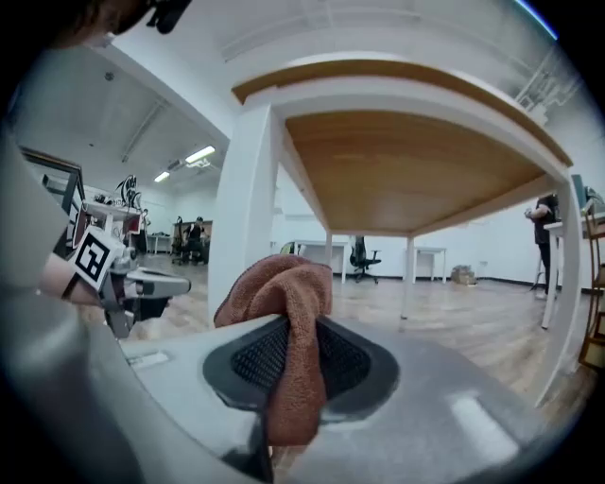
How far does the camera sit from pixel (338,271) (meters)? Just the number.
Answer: 3.226
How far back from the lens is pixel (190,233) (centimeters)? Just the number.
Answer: 297.5
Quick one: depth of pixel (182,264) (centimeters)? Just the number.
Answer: 284.5
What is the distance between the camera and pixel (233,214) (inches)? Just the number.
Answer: 5.3
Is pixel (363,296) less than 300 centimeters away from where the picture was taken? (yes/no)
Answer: Yes
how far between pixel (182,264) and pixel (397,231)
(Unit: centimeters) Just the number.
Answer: 417.0
